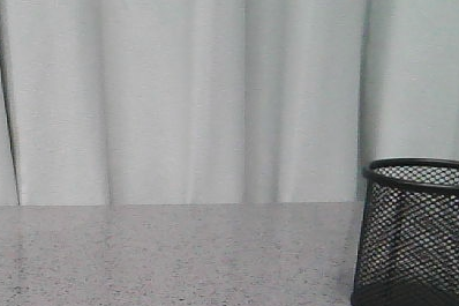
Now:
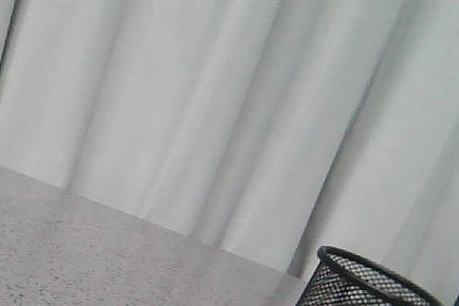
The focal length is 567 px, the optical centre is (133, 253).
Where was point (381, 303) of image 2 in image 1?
[444, 198]
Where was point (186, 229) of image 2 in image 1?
[236, 196]
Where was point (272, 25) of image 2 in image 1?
out of view
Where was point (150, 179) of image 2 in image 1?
[183, 162]
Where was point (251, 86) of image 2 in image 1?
[247, 32]
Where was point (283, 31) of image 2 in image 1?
out of view
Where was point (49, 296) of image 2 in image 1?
out of view
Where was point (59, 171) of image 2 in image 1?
[95, 189]
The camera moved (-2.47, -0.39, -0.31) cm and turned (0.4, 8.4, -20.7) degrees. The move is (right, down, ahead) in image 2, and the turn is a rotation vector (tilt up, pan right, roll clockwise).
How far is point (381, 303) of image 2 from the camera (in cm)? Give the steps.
In image 1: (444, 198)
Lens distortion: small
With the camera's turn undone = (444, 198) rotated by (-0.4, -8.4, 20.7) degrees = (343, 297)
Parallax in x = 343 - 381 = -38 px
Pixels from centre = 343 - 133 = 210 px
Depth = (focal length · move right - pixels from centre · move ahead) / parallax = (567 · (-2.47) - 210 · (-0.31)) / (-38) = (-1400.49 - (-65.1)) / (-38) = -1335.39 / (-38) = 35.1 cm
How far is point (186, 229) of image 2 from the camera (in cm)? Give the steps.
In image 1: (236, 196)
Lens distortion: small
With the camera's turn undone = (236, 196) rotated by (-0.4, -8.4, 20.7) degrees = (166, 226)
Parallax in x = 166 - 186 = -20 px
Pixels from centre = 166 - 133 = 33 px
Depth = (focal length · move right - pixels from centre · move ahead) / parallax = (567 · (-2.47) - 33 · (-0.31)) / (-20) = (-1400.49 - (-10.23)) / (-20) = -1390.26 / (-20) = 69.5 cm
